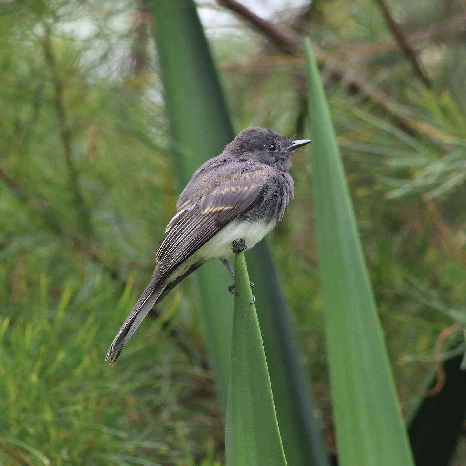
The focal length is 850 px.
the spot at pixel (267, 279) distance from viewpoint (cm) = 44.1
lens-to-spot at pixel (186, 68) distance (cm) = 44.2
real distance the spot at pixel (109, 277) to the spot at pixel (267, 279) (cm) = 23.4
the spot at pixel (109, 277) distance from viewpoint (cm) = 64.7
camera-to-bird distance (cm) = 44.1
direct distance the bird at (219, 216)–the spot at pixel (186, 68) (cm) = 7.9
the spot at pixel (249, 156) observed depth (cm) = 47.1
